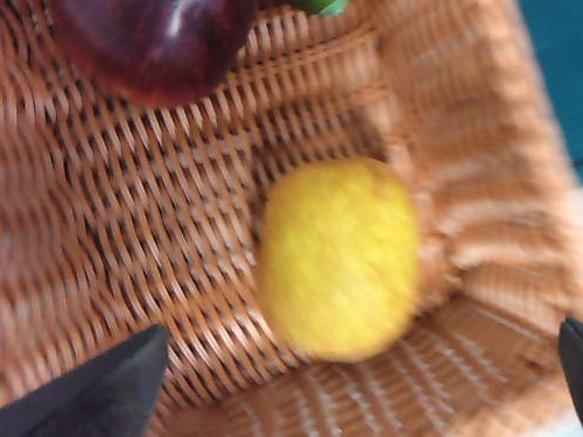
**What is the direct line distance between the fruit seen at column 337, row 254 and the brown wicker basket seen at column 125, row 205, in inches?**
Roughly 3.5 in.

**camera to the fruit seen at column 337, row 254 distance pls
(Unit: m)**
Close to 0.168 m.

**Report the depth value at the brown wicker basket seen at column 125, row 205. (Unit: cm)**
20.0 cm or so.

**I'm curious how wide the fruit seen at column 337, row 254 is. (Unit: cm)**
Just about 5.1 cm.

